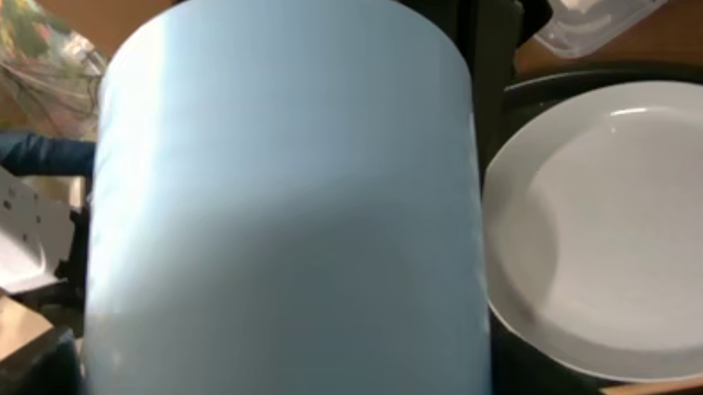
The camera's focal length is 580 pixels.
I'm trying to figure out how much farther back the surface at 638,50 is than the cup @ 283,221. Any idea?

About 0.355 m further away.

I'm trying to figure out how much farther back the surface at 686,324 is than the surface at 134,232. Any idea?

About 0.260 m further away.

Quick one: depth of the surface at 226,100?

0.081 m, roughly.

Give the range difference of the surface at 508,298 relative to the surface at 70,337.

Roughly 0.305 m.

